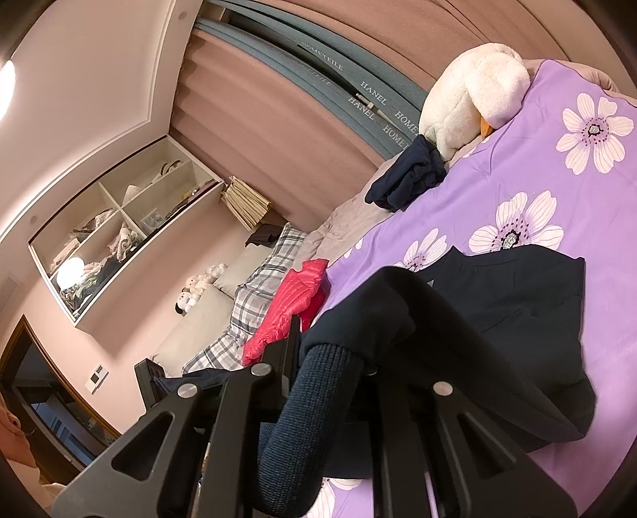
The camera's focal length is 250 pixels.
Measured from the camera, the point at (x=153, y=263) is 158 centimeters away.
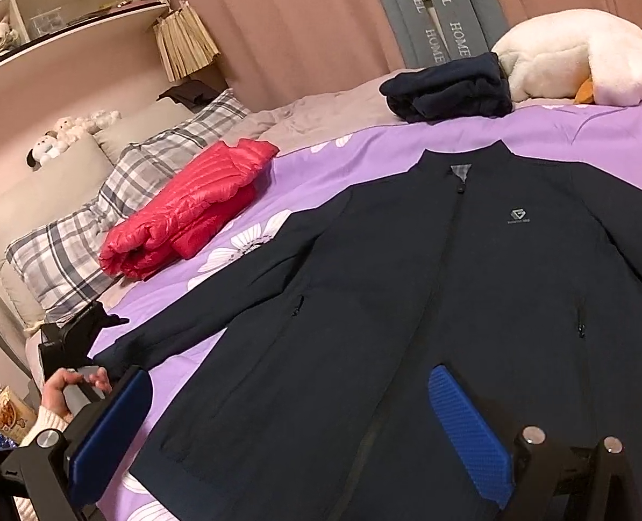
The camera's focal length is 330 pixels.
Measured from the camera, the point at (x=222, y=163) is 85 centimeters away.
